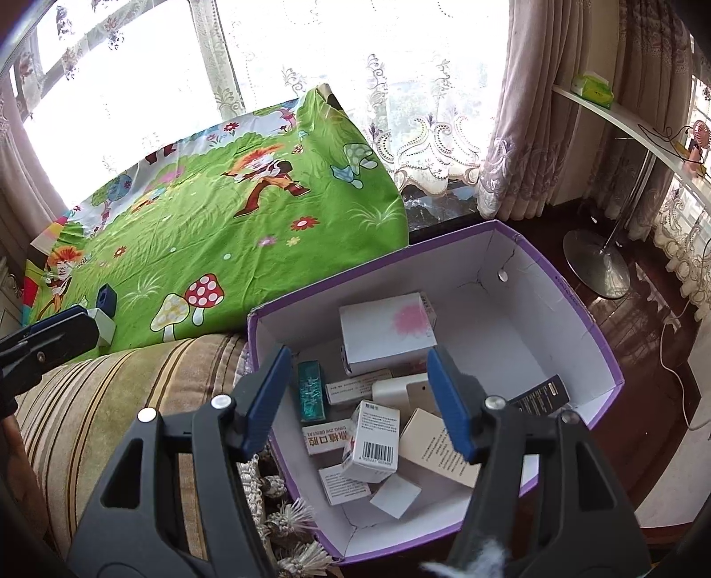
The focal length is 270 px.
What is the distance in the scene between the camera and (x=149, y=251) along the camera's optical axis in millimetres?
355

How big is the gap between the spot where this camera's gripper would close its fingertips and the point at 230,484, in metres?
0.092

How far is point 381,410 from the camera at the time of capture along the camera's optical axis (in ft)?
0.758

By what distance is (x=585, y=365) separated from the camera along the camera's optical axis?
0.669 feet

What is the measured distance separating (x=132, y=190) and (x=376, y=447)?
846mm

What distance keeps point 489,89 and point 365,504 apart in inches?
44.19

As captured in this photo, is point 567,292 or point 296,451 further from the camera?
point 567,292

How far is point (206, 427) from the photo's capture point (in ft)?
0.195

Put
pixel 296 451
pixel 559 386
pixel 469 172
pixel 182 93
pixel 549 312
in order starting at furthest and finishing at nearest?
1. pixel 469 172
2. pixel 182 93
3. pixel 549 312
4. pixel 559 386
5. pixel 296 451

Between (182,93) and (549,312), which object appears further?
(182,93)

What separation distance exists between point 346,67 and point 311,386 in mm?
786

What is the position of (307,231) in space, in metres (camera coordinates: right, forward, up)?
(-0.063, 0.323, 0.054)

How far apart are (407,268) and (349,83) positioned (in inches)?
26.09

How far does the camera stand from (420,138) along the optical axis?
0.891 m

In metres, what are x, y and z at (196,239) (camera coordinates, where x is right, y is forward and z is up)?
(-0.243, 0.352, 0.054)

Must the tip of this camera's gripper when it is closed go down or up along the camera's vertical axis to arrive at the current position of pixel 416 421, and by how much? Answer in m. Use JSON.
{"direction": "down", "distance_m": 0.099}

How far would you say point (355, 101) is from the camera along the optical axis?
2.307 ft

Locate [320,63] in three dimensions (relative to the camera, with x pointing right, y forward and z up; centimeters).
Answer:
(-11.0, 58.2, 58.9)

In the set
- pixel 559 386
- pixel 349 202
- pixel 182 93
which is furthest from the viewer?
pixel 182 93

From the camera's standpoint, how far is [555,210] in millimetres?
1126

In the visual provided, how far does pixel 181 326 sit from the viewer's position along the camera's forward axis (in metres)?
0.255

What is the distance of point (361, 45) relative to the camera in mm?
565

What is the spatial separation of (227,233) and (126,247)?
0.270 m

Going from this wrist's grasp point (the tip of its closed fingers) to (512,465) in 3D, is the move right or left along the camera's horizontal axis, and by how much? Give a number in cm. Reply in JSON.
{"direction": "right", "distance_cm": 3.6}

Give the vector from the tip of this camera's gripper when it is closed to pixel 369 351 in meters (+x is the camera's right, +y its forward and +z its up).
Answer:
(0.008, 0.123, -0.034)

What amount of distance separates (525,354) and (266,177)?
48.3 cm

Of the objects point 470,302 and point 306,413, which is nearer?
point 306,413
